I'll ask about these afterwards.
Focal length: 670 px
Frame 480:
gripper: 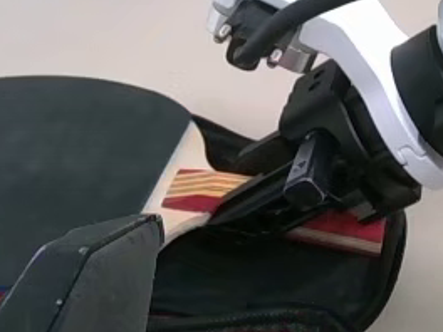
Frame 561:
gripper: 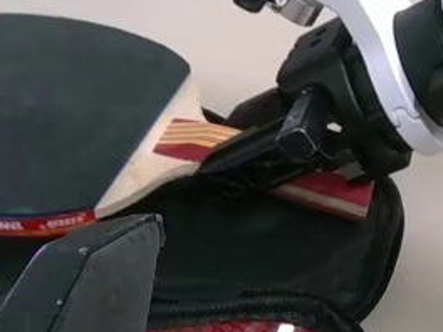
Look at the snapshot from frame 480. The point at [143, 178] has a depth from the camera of 31.6 cm.
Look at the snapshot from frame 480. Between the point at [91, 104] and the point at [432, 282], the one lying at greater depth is the point at [91, 104].
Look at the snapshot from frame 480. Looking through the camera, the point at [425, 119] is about 22.0 cm away.
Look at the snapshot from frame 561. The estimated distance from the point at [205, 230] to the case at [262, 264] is 3.5 cm.
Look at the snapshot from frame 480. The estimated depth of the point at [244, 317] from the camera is 25.5 cm.
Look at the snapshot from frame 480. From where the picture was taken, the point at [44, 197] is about 31.0 cm away.
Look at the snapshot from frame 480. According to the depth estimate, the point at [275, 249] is 29.6 cm from the camera.
